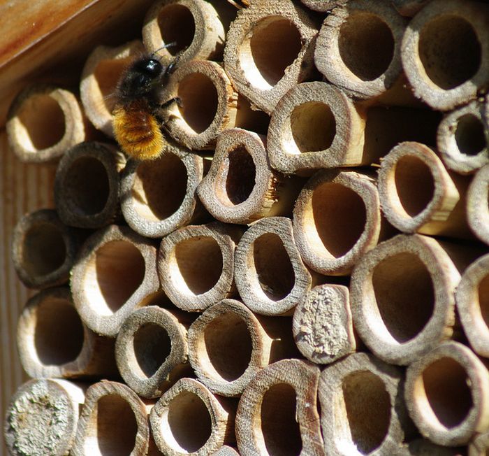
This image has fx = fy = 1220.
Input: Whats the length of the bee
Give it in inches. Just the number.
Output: 0.5
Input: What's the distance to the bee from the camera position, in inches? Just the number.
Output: 5.7
